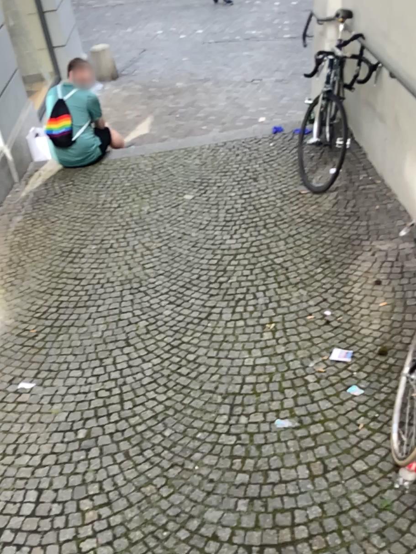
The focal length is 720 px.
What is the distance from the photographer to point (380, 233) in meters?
4.53

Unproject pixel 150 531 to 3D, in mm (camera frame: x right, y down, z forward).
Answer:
(-219, 965, 2691)

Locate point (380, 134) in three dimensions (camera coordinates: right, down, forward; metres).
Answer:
(1.15, -0.96, 4.93)

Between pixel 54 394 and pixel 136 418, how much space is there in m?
0.50

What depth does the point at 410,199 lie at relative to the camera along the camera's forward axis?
4405 mm

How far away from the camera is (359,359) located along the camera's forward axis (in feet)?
11.3

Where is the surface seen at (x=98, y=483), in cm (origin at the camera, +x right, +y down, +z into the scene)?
(-45, 86, 295)

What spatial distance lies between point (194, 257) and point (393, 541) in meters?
2.55

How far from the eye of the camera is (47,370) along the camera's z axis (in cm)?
374

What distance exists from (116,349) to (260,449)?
45.1 inches

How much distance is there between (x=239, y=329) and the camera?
3.85 m

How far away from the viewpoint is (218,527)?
2.66 m

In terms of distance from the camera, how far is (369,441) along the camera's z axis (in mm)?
2938

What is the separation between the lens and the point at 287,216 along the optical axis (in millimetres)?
4964

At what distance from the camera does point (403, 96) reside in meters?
4.29
